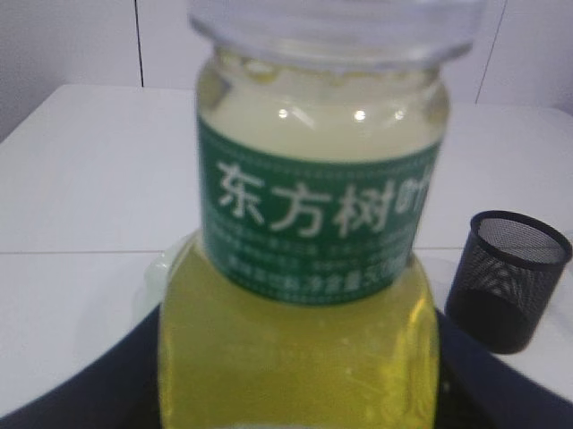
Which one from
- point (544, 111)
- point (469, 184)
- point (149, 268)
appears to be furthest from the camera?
point (544, 111)

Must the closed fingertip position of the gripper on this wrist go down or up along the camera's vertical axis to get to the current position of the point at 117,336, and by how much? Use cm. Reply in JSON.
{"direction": "down", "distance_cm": 8.6}

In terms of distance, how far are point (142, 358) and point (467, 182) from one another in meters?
0.706

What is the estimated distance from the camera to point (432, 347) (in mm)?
87

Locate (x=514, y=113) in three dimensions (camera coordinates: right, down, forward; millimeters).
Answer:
(537, -204, 1049)

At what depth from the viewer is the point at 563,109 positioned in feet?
3.647

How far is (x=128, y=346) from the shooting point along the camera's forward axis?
0.086m

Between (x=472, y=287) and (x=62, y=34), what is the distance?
89.1 centimetres

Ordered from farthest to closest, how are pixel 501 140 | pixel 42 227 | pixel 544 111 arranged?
pixel 544 111 > pixel 501 140 > pixel 42 227

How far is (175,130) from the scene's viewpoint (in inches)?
31.34

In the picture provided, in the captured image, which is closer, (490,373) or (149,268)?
(490,373)

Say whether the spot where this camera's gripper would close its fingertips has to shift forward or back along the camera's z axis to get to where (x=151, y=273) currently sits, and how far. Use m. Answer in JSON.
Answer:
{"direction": "forward", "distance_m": 0.256}

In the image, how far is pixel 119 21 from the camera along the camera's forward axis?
0.889 m

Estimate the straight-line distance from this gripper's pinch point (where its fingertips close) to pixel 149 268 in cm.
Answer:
28.7

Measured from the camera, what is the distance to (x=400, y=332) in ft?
0.341

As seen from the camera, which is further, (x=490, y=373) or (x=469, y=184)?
(x=469, y=184)

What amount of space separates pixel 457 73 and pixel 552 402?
42.54 inches

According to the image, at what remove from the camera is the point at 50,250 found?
18.78 inches

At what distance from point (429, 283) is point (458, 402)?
0.428m

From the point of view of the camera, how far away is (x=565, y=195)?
27.45 inches

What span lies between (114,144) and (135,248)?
0.294 metres

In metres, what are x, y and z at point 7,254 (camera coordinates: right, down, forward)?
(-0.292, 0.057, 0.466)

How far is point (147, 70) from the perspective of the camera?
0.948 meters

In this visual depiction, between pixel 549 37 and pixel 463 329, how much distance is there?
881mm

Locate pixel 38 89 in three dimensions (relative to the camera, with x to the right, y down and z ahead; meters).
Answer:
(-0.528, -0.235, 0.945)

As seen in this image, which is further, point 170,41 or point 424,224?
point 170,41

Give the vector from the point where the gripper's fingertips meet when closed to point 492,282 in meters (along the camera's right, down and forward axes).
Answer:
(0.174, 0.039, 0.258)
